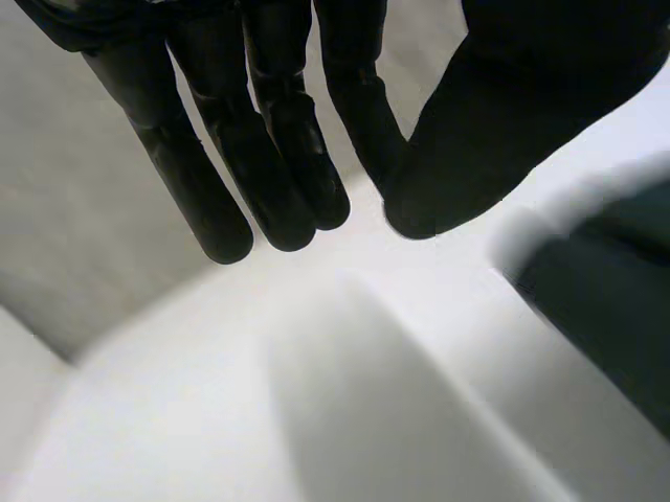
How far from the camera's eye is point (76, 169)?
47.5 centimetres

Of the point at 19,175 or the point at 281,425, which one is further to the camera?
the point at 19,175

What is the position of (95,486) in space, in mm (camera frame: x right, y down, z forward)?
(-169, 164, 287)

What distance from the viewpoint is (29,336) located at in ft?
1.686

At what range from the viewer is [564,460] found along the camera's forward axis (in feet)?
0.523

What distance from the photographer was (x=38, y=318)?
20.40 inches

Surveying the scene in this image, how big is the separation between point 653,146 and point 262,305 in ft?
1.064

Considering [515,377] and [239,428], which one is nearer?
[515,377]

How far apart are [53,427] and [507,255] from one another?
42.3 cm

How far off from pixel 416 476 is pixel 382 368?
0.227 feet

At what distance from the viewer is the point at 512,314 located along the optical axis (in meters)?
0.228

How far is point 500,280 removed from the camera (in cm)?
25.4

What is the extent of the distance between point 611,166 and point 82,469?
45.0 cm

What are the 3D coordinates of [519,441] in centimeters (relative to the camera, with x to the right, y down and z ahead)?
(7.8, 7.9, 17.3)

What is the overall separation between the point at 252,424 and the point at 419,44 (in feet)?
1.668

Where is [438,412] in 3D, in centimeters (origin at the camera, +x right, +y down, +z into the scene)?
(5.0, 7.8, 20.2)

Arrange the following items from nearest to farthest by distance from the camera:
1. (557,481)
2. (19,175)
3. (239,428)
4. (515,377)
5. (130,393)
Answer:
1. (557,481)
2. (515,377)
3. (239,428)
4. (130,393)
5. (19,175)

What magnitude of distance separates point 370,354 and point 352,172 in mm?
361

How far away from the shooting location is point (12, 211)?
471 millimetres

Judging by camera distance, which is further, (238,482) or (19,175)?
(19,175)

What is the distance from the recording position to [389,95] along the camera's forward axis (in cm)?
55.7

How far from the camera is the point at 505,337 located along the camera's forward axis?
218 mm

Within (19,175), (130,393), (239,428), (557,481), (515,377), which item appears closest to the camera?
(557,481)
